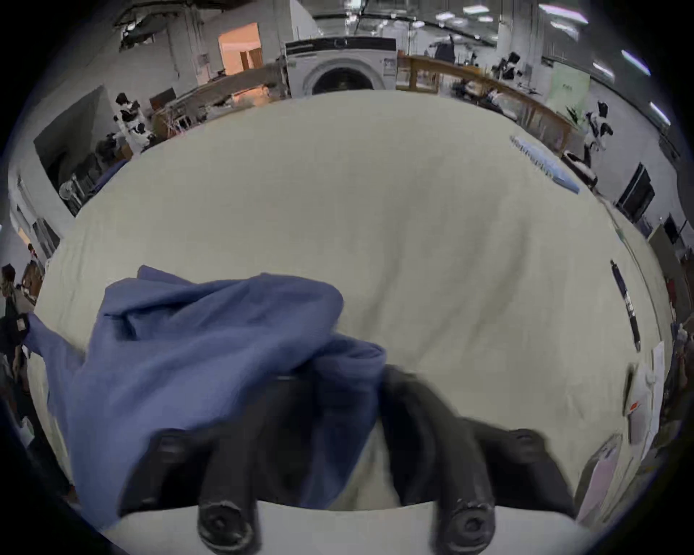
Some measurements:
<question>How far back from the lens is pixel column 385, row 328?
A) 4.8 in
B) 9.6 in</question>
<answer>A)</answer>
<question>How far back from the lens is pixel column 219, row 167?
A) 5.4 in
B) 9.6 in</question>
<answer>B)</answer>
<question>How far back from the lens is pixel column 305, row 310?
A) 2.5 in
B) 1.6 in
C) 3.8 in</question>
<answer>C)</answer>
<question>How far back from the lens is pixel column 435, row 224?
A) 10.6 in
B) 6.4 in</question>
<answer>B)</answer>
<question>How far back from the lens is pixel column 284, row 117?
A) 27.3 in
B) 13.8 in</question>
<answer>B)</answer>
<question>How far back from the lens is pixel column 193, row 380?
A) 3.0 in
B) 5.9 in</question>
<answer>A)</answer>
